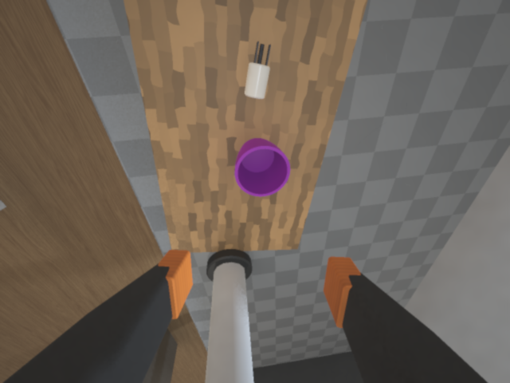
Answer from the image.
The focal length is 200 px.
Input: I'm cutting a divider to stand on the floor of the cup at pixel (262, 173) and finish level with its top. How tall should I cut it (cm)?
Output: 5.0
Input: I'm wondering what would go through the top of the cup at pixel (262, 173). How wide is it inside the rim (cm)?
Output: 6.1
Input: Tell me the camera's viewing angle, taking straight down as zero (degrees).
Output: 33
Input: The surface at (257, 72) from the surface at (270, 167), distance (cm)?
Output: 12.3
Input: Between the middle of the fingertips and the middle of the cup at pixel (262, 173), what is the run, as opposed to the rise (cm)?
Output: 3.7
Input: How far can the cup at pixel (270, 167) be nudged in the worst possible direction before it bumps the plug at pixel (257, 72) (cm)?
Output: 4.6
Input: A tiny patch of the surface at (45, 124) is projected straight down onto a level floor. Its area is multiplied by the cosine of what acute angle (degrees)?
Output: 0
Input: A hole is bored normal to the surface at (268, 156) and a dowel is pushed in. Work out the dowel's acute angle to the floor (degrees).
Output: 89
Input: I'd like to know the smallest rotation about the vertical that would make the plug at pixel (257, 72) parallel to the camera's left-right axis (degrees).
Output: 79
